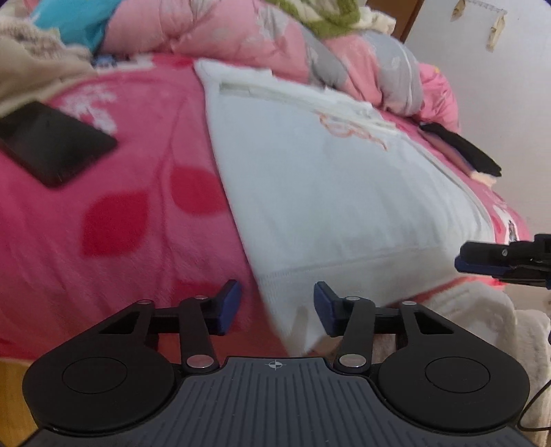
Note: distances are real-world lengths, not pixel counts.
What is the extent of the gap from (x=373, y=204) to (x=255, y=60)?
51.6 centimetres

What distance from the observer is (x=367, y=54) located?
591mm

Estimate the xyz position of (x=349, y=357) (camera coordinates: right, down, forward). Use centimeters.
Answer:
(2.0, 3.5, 6.1)

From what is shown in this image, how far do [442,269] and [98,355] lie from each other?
29.6 centimetres

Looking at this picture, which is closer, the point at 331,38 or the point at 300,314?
the point at 300,314

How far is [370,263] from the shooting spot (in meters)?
0.192

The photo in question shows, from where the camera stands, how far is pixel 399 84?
0.689 meters

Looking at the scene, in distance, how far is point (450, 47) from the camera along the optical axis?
50.10 inches

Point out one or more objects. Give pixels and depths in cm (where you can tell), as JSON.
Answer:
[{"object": "pink blanket", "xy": [69, 257], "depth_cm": 11.6}, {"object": "bed", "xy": [103, 213], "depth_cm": 13.5}, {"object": "black phone", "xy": [52, 144]}]

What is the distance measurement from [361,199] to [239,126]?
0.146m

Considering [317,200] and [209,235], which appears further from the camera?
[317,200]

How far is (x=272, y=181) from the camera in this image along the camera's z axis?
0.684ft

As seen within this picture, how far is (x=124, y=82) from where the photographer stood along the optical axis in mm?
287

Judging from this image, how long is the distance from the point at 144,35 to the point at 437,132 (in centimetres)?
90.6

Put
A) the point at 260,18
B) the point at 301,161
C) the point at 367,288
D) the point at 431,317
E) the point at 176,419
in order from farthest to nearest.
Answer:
the point at 260,18 → the point at 301,161 → the point at 367,288 → the point at 431,317 → the point at 176,419

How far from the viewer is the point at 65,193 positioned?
0.128m

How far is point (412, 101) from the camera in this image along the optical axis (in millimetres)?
770

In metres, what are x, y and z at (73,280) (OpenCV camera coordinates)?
(-0.120, 0.032, 0.116)
